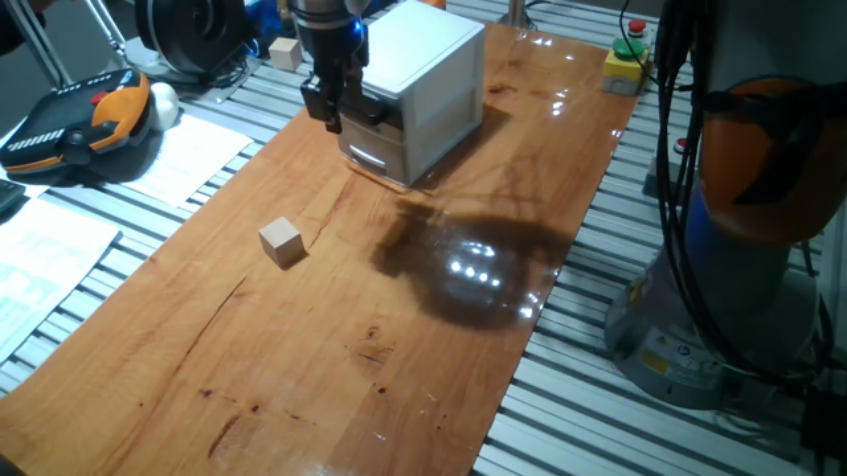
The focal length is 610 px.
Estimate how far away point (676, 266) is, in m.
0.683
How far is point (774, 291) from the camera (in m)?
0.647
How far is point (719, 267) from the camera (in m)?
0.658
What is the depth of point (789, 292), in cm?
65.3
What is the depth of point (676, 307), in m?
0.688
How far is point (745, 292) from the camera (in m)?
0.648
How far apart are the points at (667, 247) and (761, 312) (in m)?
0.117
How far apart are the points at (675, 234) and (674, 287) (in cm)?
6.1
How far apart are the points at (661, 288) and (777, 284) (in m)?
0.117
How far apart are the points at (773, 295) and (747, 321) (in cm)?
3.9
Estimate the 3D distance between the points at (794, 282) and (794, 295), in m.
0.016
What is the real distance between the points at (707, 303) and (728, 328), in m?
0.038
